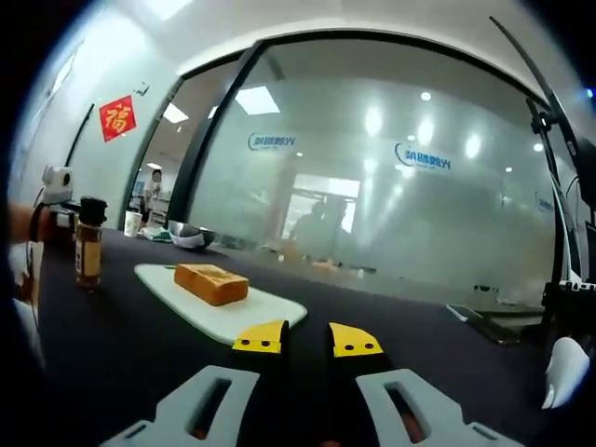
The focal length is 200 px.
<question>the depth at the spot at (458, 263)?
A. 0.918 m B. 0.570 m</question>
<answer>B</answer>
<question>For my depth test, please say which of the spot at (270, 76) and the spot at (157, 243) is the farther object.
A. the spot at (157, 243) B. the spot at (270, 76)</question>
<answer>B</answer>
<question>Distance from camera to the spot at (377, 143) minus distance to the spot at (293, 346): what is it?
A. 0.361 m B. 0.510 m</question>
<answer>B</answer>
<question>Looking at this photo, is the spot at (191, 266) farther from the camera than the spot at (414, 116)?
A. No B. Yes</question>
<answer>A</answer>
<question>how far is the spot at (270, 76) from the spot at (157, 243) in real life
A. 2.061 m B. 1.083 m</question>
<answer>B</answer>
